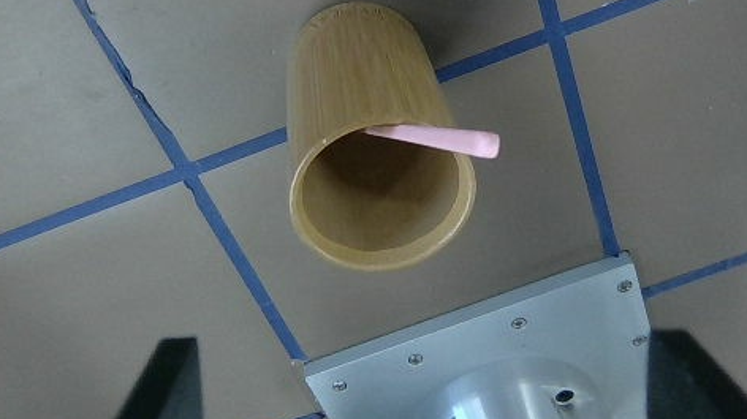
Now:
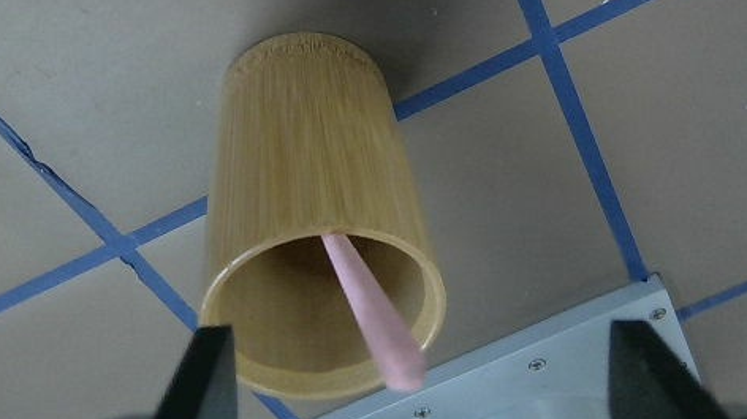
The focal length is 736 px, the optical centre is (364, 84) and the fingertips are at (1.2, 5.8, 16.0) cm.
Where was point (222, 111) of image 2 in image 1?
[297, 54]
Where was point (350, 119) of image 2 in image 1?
[408, 60]
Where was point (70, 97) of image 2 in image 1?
[172, 34]
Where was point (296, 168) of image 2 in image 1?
[371, 82]
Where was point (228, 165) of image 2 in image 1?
[312, 86]
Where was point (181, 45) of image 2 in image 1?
[268, 2]
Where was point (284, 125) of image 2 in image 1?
[358, 56]
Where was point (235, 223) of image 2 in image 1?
[323, 116]
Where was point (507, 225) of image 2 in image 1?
[506, 190]
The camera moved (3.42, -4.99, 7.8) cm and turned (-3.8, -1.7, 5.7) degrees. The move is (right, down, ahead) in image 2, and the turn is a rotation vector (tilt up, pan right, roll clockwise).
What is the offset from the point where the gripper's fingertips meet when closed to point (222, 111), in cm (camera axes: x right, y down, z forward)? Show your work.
Match in image 1: (297, 54)
Lens distortion: small
Without the rotation = (297, 54) rotated by (3.8, 1.7, -5.7) degrees = (314, 11)
Shift in y = 11 - 111 = -100 px
Pixels from centre = 11 - 84 = -73 px
Depth = (focal length * move down - pixels from centre * move ahead) / shift = (736 * (-4.99) - (-73) * 7.8) / (-100) = (-3672.64 - (-569.4)) / (-100) = -3103.24 / (-100) = 31.0 cm
Right of the camera = (x - centre x) * depth / focal length = (222 - 364) * 31.0 / 736 = -6.0 cm
Down from the camera = (y - centre y) * depth / focal length = (111 - 84) * 31.0 / 736 = 1.1 cm
Offset = (right, down, depth) - fingertips = (-6.0, 1.1, 31.0) - (1.2, 5.8, 16.0) = (-7.2, -4.7, 15.0) cm
Between the fingers? no
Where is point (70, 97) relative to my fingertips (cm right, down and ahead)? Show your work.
Match in image 1: (172, 34)
Lens distortion: small
Without the rotation = (172, 34) rotated by (3.8, 1.7, -5.7) degrees = (188, 4)
Shift in x = 188 - 70 = 118 px
Pixels from centre = 188 - 364 = -176 px
Depth = (focal length * move right - pixels from centre * move ahead) / shift = (736 * 3.42 - (-176) * 7.8) / 118 = (2517.12 - (-1372.8)) / 118 = 3889.92 / 118 = 33.0 cm
Right of the camera = (x - centre x) * depth / focal length = (70 - 364) * 33.0 / 736 = -13.2 cm
Down from the camera = (y - centre y) * depth / focal length = (97 - 84) * 33.0 / 736 = 0.6 cm
Offset = (right, down, depth) - fingertips = (-13.2, 0.6, 33.0) - (1.2, 5.8, 16.0) = (-14.4, -5.2, 17.0) cm
Between the fingers? no
